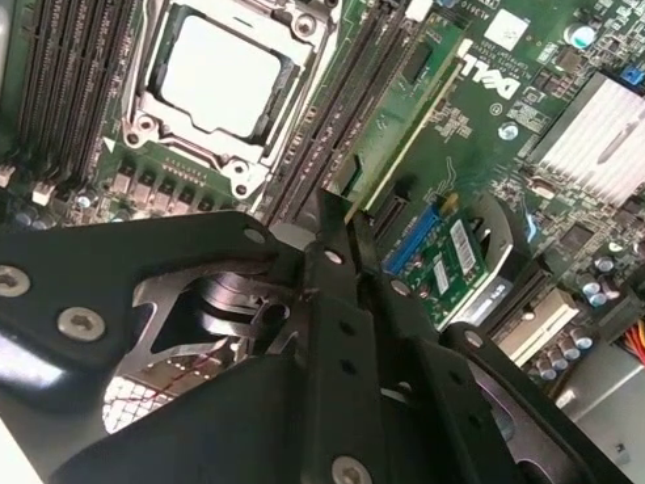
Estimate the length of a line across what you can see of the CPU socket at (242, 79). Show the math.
True span ≈ 7.6 cm
Opposite edges: (135, 47), (309, 100)
Span in the image = sqrt((309 - 135)^2 + (100 - 47)^2) = 182 px
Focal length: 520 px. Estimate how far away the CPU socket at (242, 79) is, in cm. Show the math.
Depth = focal length * true span / span in the image = 520 * 7.6 / 182 = 21.7 cm
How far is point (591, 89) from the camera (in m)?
0.206
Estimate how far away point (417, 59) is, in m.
0.211
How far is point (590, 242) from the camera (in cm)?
25.0
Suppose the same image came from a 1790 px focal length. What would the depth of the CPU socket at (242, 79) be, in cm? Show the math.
Depth = focal length * true span / span in the image = 1790 * 7.6 / 182 = 74.7 cm
